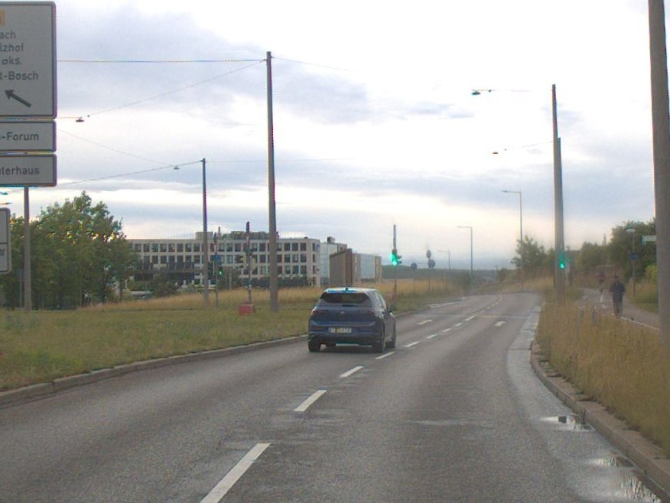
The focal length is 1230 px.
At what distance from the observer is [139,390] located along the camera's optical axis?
16.3 metres

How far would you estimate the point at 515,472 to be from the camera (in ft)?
31.4

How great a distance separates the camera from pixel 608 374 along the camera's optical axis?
45.0 feet

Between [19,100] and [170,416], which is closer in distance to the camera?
[170,416]

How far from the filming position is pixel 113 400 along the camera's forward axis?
14.8 metres

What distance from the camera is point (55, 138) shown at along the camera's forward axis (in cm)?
2022

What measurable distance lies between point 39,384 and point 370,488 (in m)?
8.66

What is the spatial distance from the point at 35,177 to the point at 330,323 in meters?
9.13

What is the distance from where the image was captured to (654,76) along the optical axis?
22.6 meters

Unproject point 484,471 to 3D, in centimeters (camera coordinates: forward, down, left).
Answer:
(953, 163, -116)

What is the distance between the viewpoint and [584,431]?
1203 centimetres

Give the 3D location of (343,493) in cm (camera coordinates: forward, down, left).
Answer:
(857, 160, -6)

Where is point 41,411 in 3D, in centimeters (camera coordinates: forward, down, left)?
(1356, 165, 317)

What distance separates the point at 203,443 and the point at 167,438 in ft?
1.81

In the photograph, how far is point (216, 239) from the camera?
7819 centimetres

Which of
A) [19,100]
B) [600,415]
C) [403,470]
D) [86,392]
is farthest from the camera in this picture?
[19,100]

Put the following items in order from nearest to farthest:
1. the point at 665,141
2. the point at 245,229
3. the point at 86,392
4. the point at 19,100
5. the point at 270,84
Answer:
the point at 86,392 < the point at 19,100 < the point at 665,141 < the point at 270,84 < the point at 245,229

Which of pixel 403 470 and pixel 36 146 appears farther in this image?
pixel 36 146

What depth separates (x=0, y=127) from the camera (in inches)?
796

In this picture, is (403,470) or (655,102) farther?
(655,102)

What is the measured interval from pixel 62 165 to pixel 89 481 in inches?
469

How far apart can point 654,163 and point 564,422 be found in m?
10.9

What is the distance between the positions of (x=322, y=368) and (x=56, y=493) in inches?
480
